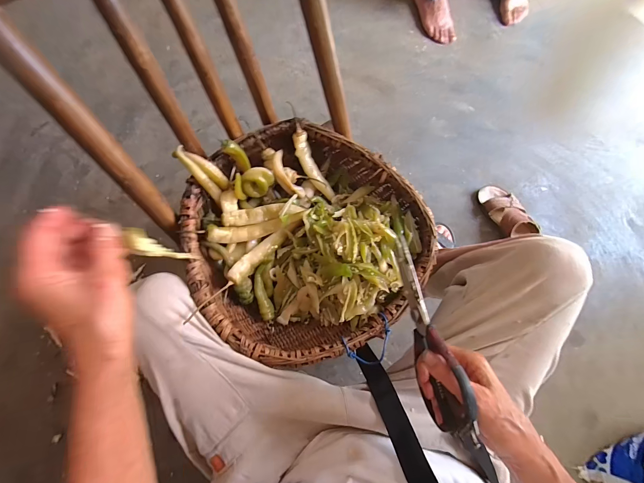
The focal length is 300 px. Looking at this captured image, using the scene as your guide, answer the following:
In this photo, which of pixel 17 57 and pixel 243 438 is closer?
pixel 17 57

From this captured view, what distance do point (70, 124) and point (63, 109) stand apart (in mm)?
15

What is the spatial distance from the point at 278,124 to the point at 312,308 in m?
0.30

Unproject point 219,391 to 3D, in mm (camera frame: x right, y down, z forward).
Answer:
(-130, 190, 377)

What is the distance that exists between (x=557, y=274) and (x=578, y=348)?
74.3cm

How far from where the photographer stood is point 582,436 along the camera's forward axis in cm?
82.9

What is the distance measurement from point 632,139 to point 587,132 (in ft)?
0.45

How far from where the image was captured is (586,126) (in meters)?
0.90

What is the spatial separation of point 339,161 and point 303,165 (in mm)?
74

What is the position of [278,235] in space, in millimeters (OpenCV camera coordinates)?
(-71, -9, 486)

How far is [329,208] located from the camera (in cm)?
50.0

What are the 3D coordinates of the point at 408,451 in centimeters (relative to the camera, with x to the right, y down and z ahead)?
(10.6, 25.6, 36.2)

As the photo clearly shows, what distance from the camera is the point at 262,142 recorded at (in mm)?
497

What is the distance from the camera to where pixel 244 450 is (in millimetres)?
372

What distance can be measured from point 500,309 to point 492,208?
0.57m

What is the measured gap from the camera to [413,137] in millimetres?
920

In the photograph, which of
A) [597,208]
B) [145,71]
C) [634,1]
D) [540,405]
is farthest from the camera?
[634,1]

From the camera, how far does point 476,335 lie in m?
0.40

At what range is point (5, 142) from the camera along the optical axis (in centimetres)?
89.4

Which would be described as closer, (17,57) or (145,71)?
(17,57)

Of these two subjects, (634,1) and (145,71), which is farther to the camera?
(634,1)

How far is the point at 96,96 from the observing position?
88.0cm

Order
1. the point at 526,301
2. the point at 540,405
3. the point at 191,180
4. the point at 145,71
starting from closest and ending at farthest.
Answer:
the point at 145,71, the point at 526,301, the point at 191,180, the point at 540,405
